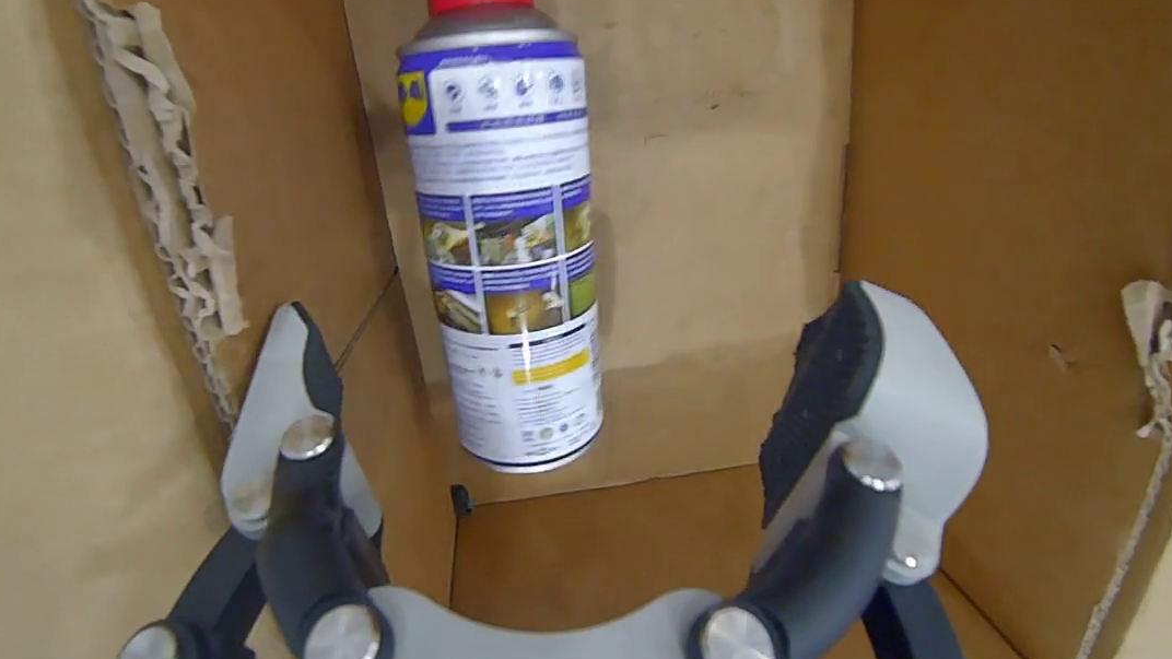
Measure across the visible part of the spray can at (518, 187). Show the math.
Real span: about 5.8 cm
Edges: (417, 193), (590, 184)
Span in pixels = sqrt((590 - 417)^2 + (193 - 184)^2) = 173 px
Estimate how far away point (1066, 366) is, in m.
0.15
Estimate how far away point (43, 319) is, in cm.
7.8
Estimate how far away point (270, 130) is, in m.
0.12
